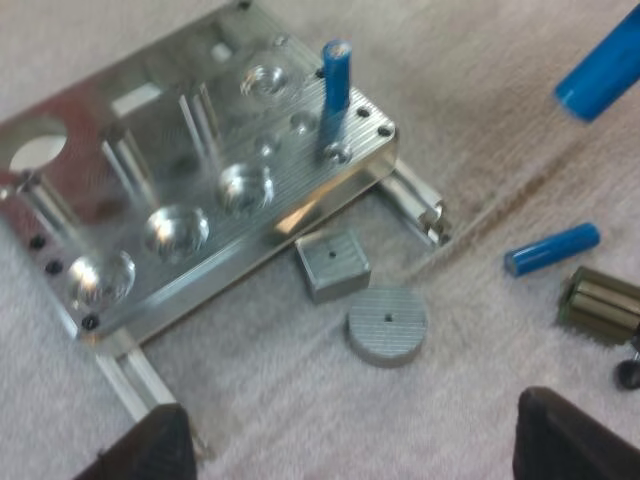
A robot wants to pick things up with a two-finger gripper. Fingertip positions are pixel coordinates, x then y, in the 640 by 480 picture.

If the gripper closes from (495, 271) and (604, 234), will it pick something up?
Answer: Yes

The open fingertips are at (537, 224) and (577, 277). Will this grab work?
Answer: No

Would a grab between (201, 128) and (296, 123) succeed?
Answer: No

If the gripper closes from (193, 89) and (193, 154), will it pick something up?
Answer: Yes

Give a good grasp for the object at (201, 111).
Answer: [[172, 118], [228, 124]]

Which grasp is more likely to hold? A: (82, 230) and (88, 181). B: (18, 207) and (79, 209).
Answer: B

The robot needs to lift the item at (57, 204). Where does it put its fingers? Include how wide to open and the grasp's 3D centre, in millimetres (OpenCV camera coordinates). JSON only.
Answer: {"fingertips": [[44, 232], [54, 183]], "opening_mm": 35, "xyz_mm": [-172, -27, 373]}

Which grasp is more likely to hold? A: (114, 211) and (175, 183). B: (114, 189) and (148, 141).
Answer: B

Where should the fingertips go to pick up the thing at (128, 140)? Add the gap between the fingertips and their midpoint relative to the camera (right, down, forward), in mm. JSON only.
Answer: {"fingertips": [[98, 176], [157, 150]], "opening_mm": 40, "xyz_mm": [-130, -56, 390]}

